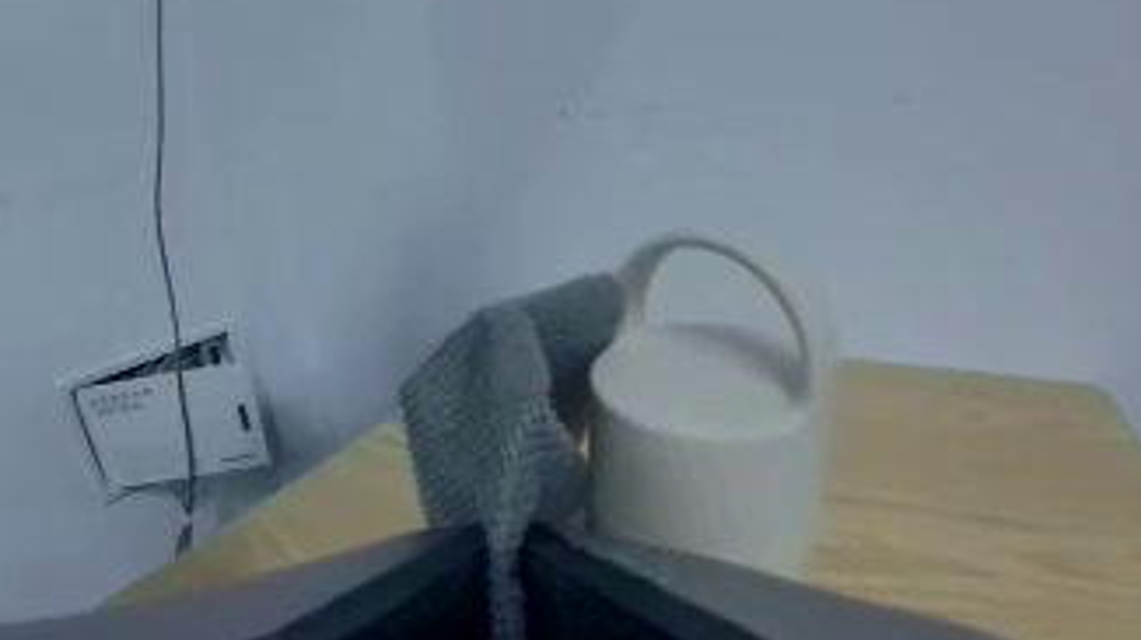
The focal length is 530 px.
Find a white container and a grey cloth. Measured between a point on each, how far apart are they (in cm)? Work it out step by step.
White container: at (715, 428), depth ≈ 9.6 cm
Grey cloth: at (491, 400), depth ≈ 9.4 cm
Offset across the image ≈ 4.4 cm
Depth offset = 9.6 - 9.4 = 0.2 cm
Straight-line distance = sqrt(offset across the image^2 + depth offset^2) = sqrt(4.4^2 + 0.2^2) = 4.4 cm
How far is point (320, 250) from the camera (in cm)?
86.3
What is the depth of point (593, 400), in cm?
11.6
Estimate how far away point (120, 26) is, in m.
0.69
